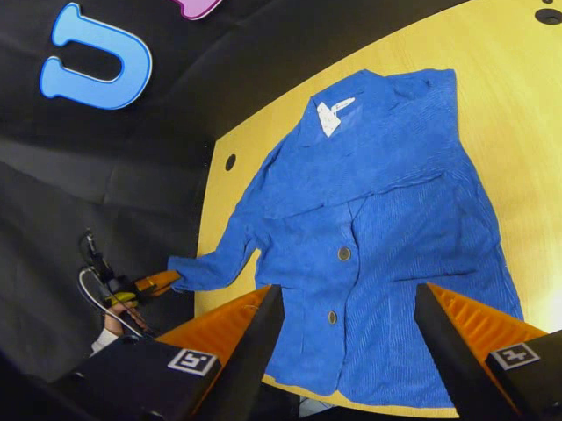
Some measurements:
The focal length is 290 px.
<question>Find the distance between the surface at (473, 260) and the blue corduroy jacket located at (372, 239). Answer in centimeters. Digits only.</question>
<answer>14.7</answer>
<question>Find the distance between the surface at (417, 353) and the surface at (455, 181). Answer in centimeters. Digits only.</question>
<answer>25.2</answer>
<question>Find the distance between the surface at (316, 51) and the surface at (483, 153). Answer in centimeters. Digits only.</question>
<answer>43.1</answer>
